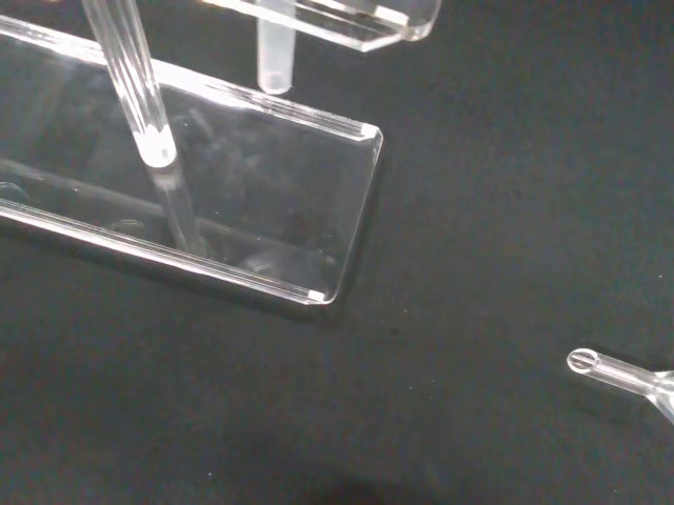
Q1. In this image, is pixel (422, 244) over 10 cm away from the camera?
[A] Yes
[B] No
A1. A

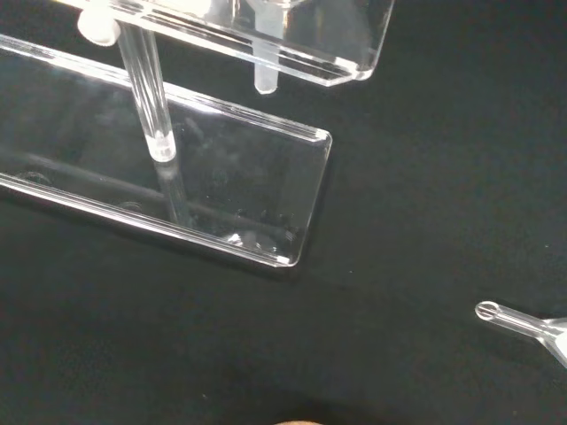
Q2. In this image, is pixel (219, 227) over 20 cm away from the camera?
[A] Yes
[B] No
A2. A

